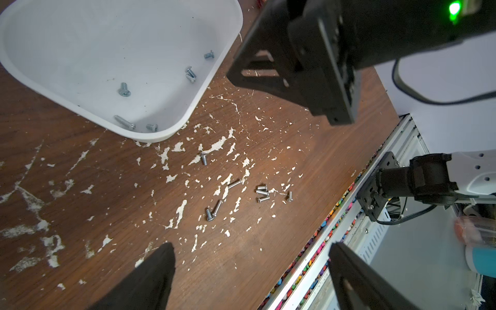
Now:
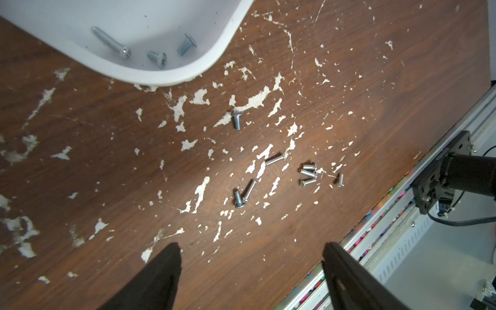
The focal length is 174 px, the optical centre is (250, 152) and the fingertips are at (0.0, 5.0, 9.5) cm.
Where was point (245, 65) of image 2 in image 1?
[207, 125]
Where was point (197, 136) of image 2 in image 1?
[177, 172]
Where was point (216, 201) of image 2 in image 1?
[192, 218]
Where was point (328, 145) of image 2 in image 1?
[275, 171]
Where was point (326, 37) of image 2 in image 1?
[261, 103]
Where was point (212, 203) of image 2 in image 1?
[189, 219]
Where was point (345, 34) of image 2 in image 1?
[274, 100]
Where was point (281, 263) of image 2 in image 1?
[251, 271]
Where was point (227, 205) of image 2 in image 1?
[201, 221]
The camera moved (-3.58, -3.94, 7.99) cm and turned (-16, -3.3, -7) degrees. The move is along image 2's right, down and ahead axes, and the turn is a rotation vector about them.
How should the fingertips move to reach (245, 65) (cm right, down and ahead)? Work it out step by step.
Same point in image 1: (207, 125)
Lens distortion: small
With the camera's turn undone = (207, 125) rotated by (16, 3.3, 7) degrees = (221, 67)
Shift in x = 221 - 245 = -24 px
Pixels from centre = 221 - 250 = -29 px
Depth = (focal length · move right - pixels from centre · move ahead) / shift = (174 · (-3.58) - (-29) · 7.99) / (-24) = (-622.92 - (-231.71)) / (-24) = -391.21 / (-24) = 16.3 cm
Right of the camera ≈ -0.5 cm
Down from the camera ≈ -7.7 cm
From the fingertips = (right, down, depth) - fingertips = (-0.5, -7.7, 16.3) - (0.0, 5.0, 9.5) = (-0.5, -12.7, 6.8) cm
Between the fingers? no
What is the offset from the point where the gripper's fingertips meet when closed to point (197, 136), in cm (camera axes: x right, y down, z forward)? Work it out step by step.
Same point in image 1: (177, 172)
Lens distortion: small, but non-square pixels can throw off triangulation
Depth by eye ≈ 15.8 cm
Right of the camera = (x - centre x) · depth / focal length = (197 - 250) · 15.8 / 174 = -4.8 cm
Down from the camera = (y - centre y) · depth / focal length = (136 - 152) · 15.8 / 174 = -1.5 cm
From the fingertips = (right, down, depth) - fingertips = (-4.8, -1.5, 15.8) - (0.0, 5.0, 9.5) = (-4.8, -6.5, 6.3) cm
Between the fingers? no
